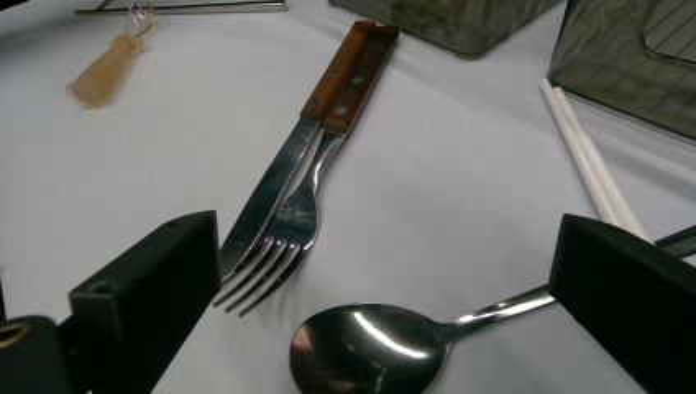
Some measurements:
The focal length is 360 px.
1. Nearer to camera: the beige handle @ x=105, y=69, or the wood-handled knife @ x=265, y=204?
wood-handled knife
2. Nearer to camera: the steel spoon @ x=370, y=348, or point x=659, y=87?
steel spoon @ x=370, y=348
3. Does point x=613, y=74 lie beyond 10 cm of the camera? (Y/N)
Y
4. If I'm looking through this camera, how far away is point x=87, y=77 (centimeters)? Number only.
24
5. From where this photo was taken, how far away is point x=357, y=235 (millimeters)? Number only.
149
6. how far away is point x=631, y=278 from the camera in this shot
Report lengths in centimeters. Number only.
7
